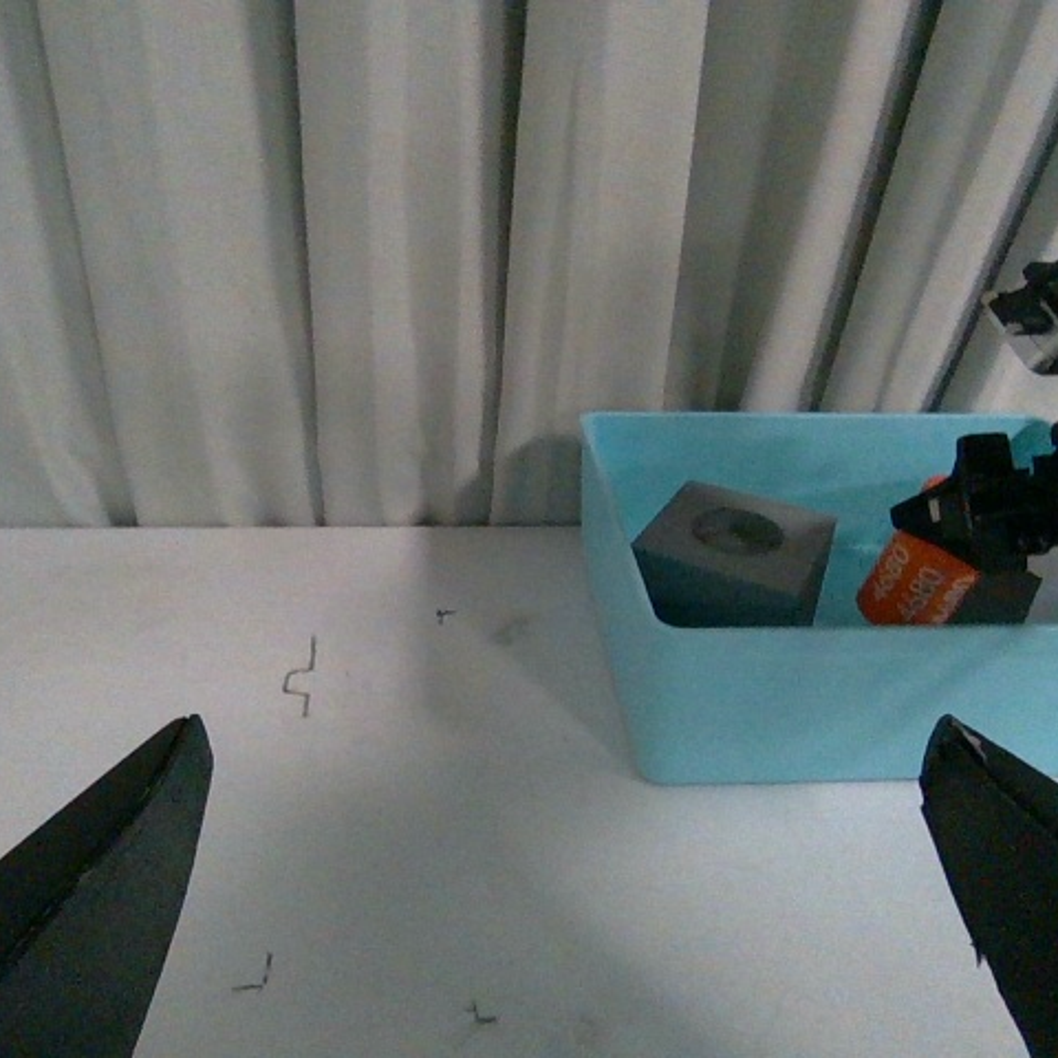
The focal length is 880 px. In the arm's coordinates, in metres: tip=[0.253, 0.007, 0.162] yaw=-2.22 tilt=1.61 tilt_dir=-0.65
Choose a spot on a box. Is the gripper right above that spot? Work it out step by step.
Box: pixel (834, 699)
Spot straight below the gripper: below the picture
Offset right in the picture ~ 0.167 m
Offset up in the picture ~ 0.242 m
Picture right, in the arm's axes = (cos(yaw), sin(yaw)) = (cos(-2.22), sin(-2.22)) = (-0.605, -0.797)
Picture up, in the arm's axes = (-sin(yaw), cos(yaw)) = (0.797, -0.605)
Move = offset right * picture right + offset up * picture up = 0.167 * (-0.605, -0.797) + 0.242 * (0.797, -0.605) = (0.092, -0.280) m
New position = tip + move = (0.253, 0.007) + (0.092, -0.280) = (0.345, -0.273) m
Length of the move = sqrt(0.092**2 + (-0.280)**2) = 0.295 m
Lined up (within 0.02 m)? 0.295 >= 0.02, so no
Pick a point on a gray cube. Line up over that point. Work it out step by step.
Gray cube: pixel (726, 556)
Spot straight below the gripper: below the picture
Offset right in the picture ~ 0.133 m
Offset up in the picture ~ 0.323 m
Picture right, in the arm's axes = (cos(yaw), sin(yaw)) = (cos(-2.22), sin(-2.22)) = (-0.605, -0.797)
Picture up, in the arm's axes = (-sin(yaw), cos(yaw)) = (0.797, -0.605)
Move = offset right * picture right + offset up * picture up = 0.133 * (-0.605, -0.797) + 0.323 * (0.797, -0.605) = (0.177, -0.301) m
New position = tip + move = (0.253, 0.007) + (0.177, -0.301) = (0.430, -0.294) m
Length of the move = sqrt(0.177**2 + (-0.301)**2) = 0.349 m
Lined up already (within 0.02 m)? 0.349 >= 0.02, so no
